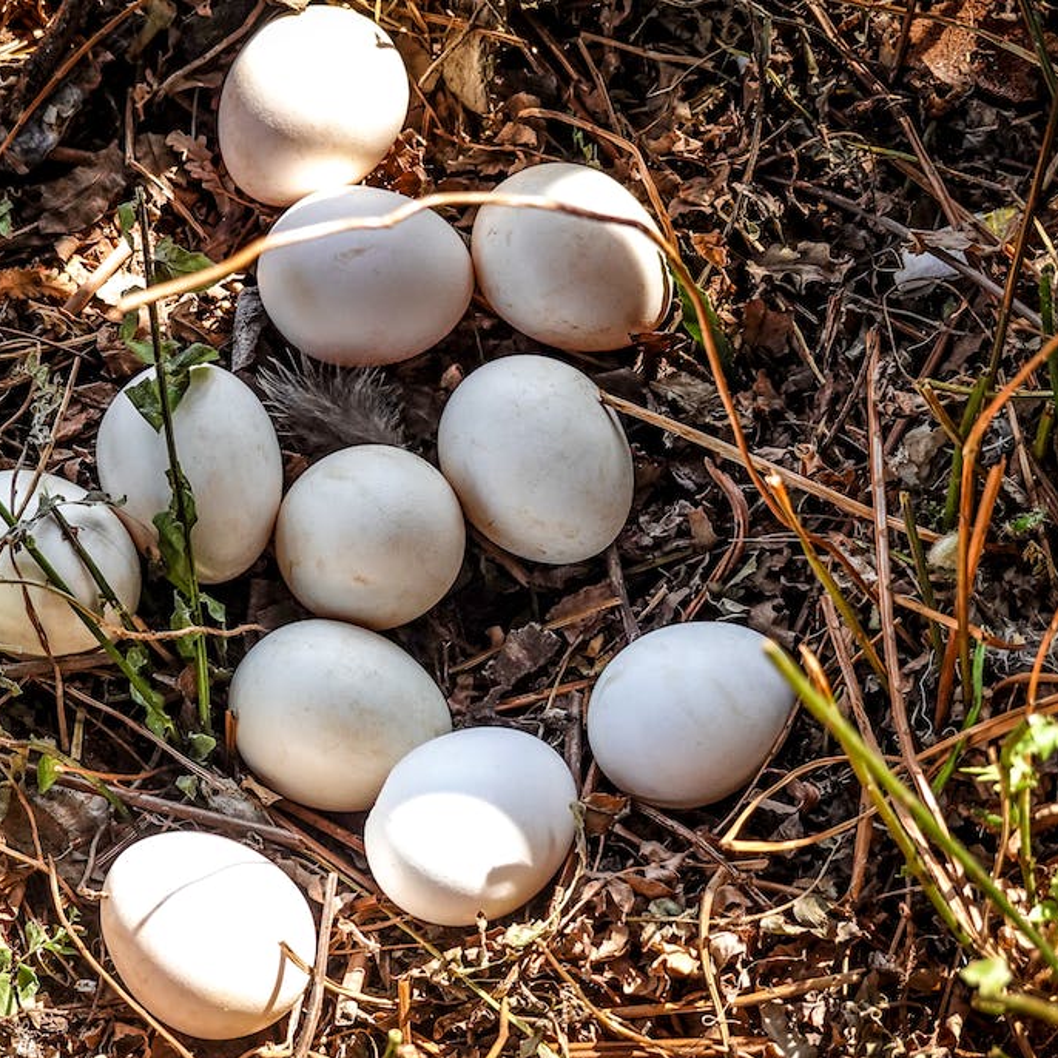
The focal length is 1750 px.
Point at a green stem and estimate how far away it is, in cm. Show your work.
Pixel: (176, 478)
Edge pixels: (141, 188), (208, 728)
Apparent size = sqrt((208 - 141)**2 + (728 - 188)**2) = 544 px
Physical size ~ 14.5 cm
Distance from the camera = focal length * physical size / apparent size = 1750 * 14.5 / 544 = 46.6 cm
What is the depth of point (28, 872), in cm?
49.2
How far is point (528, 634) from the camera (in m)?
0.514
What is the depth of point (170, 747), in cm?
50.0
